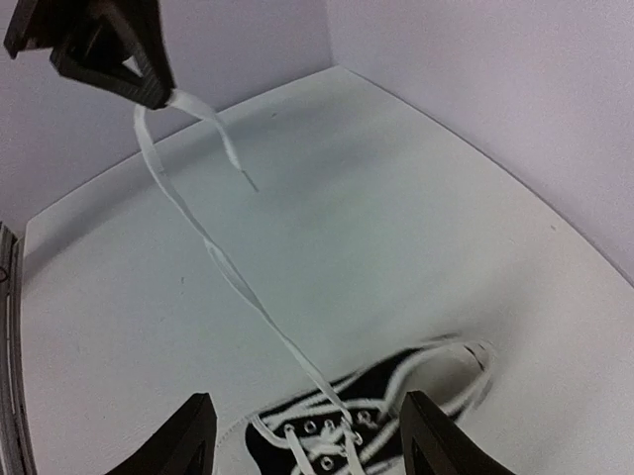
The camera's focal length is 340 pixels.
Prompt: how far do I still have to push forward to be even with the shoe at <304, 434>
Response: 3 inches

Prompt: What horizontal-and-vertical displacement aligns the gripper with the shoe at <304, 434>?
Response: 0 inches to the left, 5 inches down

